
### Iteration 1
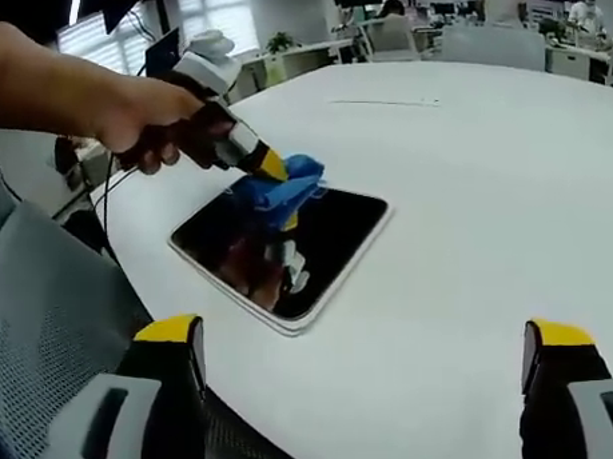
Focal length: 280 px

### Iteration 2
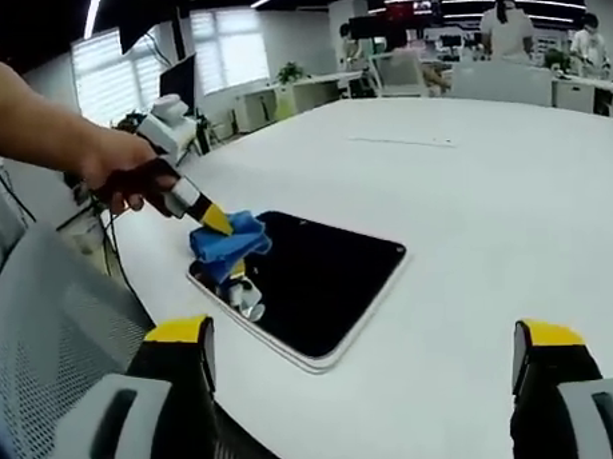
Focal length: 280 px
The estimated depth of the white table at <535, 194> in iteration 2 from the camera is 301 millimeters.
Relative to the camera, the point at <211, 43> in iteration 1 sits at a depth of 240 millimeters.
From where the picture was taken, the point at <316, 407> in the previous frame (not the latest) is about 147 millimeters away.
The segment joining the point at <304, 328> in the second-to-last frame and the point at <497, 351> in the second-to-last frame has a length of 134 millimeters.
